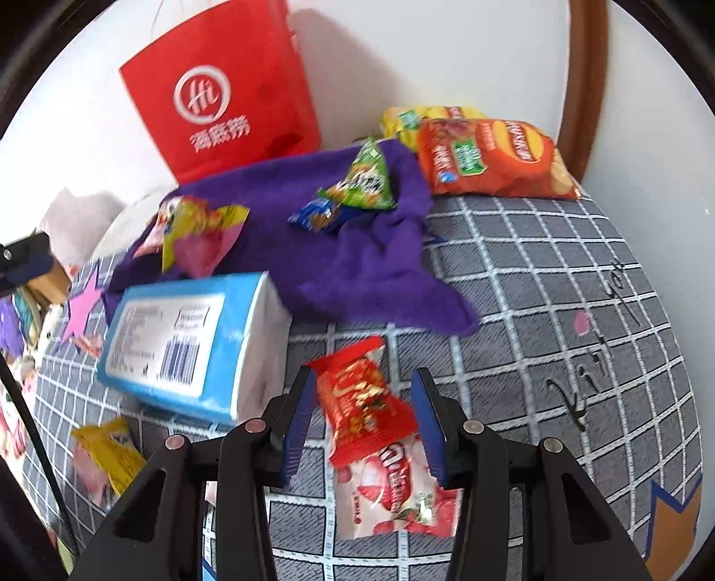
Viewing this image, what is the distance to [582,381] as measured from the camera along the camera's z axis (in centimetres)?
14.3

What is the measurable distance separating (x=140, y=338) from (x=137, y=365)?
0.021 metres

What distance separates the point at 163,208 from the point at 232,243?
139 mm

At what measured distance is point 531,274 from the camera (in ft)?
0.654

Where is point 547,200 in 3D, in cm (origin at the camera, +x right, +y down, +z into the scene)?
(21.5, -12.1, 25.3)

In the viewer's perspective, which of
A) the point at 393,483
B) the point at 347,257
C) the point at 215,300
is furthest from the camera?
the point at 347,257

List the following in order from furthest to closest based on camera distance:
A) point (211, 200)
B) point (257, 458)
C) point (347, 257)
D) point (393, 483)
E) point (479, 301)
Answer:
1. point (211, 200)
2. point (347, 257)
3. point (479, 301)
4. point (393, 483)
5. point (257, 458)

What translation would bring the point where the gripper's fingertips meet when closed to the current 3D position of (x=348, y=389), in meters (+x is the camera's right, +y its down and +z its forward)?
(-0.009, 0.011, 0.019)

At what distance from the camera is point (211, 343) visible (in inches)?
5.28

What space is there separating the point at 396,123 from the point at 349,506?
0.393 metres

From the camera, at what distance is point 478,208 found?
0.820 ft

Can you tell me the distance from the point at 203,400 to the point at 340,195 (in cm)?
18.9

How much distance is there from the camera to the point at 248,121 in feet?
0.881

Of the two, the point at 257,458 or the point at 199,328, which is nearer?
the point at 257,458

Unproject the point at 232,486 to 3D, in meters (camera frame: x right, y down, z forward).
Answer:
(-0.032, 0.045, 0.051)

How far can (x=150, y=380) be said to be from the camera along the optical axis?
0.127 m

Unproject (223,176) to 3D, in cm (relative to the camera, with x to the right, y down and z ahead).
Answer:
(-18.9, -17.2, 30.7)

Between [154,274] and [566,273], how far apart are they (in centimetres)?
43.6

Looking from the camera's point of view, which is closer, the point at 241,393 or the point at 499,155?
the point at 241,393

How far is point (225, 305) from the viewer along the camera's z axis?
0.479 feet

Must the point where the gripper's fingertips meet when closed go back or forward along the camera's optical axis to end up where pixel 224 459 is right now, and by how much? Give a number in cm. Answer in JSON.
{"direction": "back", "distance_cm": 7.0}

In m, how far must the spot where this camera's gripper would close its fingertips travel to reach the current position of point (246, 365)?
0.062

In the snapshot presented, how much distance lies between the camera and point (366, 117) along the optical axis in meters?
0.379

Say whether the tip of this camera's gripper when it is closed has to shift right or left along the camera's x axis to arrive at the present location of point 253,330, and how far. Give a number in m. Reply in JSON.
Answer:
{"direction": "left", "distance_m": 0.061}

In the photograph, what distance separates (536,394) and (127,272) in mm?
405

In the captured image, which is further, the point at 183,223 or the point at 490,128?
the point at 490,128

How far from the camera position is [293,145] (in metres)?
0.309
